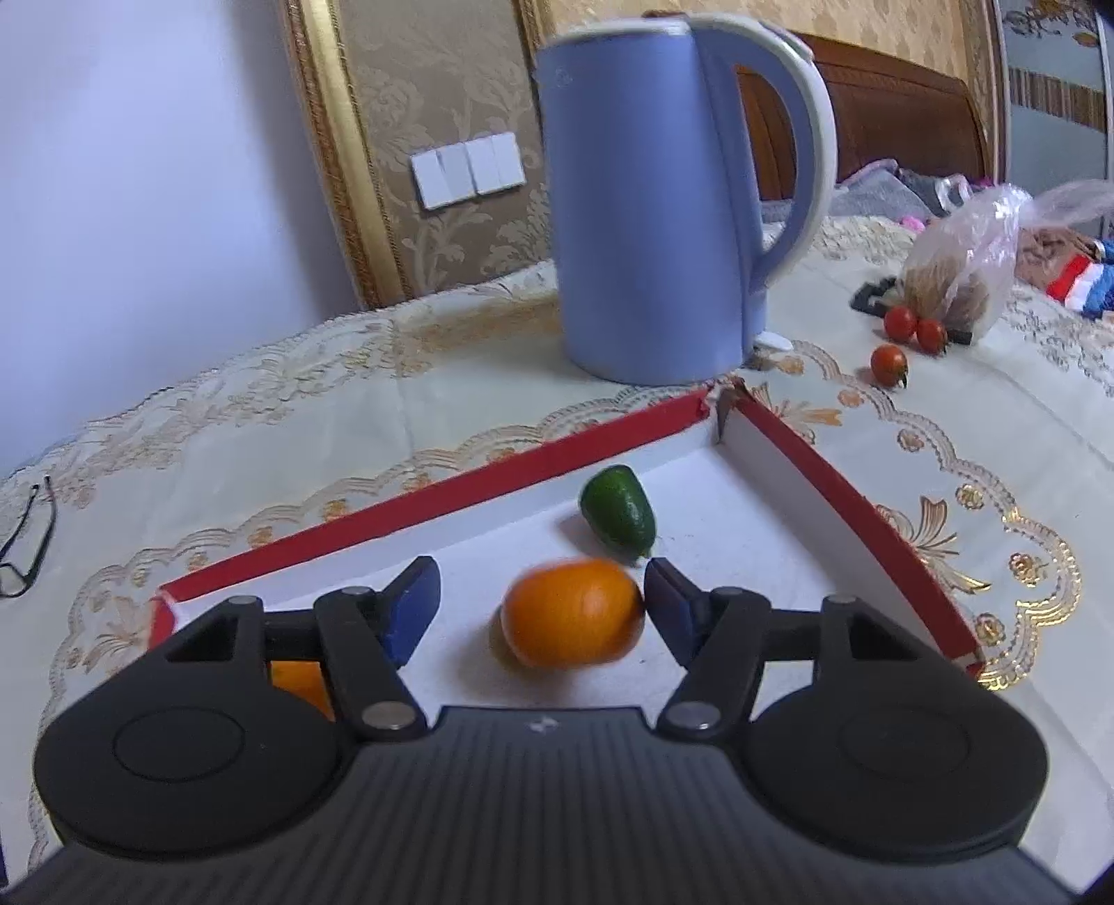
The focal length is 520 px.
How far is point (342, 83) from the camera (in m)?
0.57
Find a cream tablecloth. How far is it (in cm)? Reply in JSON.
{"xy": [293, 432], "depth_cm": 37.2}
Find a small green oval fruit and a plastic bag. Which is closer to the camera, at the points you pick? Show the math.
Small green oval fruit: pixel (618, 512), depth ≈ 21.9 cm
Plastic bag: pixel (965, 269), depth ≈ 26.5 cm
Compare the depths: 21.9 < 26.5
Closer: small green oval fruit
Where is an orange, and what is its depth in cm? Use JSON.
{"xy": [573, 613], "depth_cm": 13.5}
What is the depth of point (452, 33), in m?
0.61
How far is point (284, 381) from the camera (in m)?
0.45
